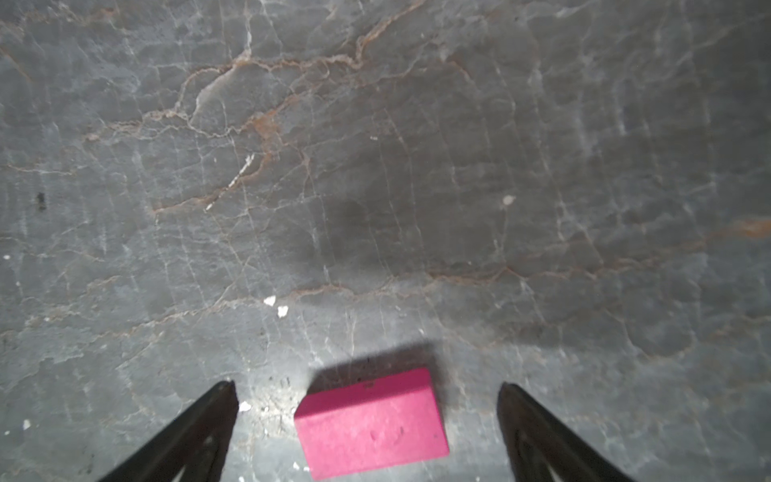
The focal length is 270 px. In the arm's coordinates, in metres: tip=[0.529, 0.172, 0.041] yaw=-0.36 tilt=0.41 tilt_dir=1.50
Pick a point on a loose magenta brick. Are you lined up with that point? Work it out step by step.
Loose magenta brick: at (370, 426)
Where the gripper would land: (380, 358)
Offset right in the picture ≈ -0.003 m
Offset up in the picture ≈ -0.020 m
Picture right, in the arm's axes = (cos(yaw), sin(yaw)) = (cos(-0.36), sin(-0.36)) = (0.936, -0.352)
Picture up, in the arm's axes = (-sin(yaw), cos(yaw)) = (0.352, 0.936)
Move = offset right × picture right + offset up × picture up = -0.003 × (0.936, -0.352) + (-0.020) × (0.352, 0.936) = (-0.010, -0.018) m
Target = tip + move = (0.529, 0.172) + (-0.010, -0.018) = (0.519, 0.154) m
Distance to move = √((-0.010)² + (-0.018)²) = 0.021 m
Lined up (within 0.02 m)? 0.021 ≥ 0.02, so no
